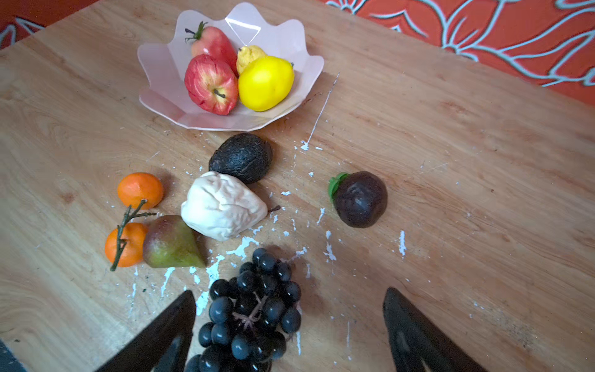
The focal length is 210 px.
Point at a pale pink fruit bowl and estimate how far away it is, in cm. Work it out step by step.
Position in the image: (164, 59)
Edges: (144, 71), (323, 63)
Apparent size = sqrt((323 - 144)**2 + (71 - 63)**2) = 179 px
Physical size ~ 25.2 cm
Distance = focal length * physical size / apparent size = 210 * 25.2 / 179 = 29.6 cm
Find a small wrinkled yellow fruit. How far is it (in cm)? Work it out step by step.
Position in the image: (249, 53)
Edges: (236, 64), (259, 47)
Apparent size = sqrt((259 - 236)**2 + (64 - 47)**2) = 29 px
Physical size ~ 4.4 cm
Distance = focal length * physical size / apparent size = 210 * 4.4 / 29 = 31.9 cm
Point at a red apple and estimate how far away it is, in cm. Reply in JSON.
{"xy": [209, 80], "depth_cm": 26.9}
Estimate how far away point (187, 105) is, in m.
0.309
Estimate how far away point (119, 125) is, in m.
0.317
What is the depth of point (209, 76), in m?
0.267
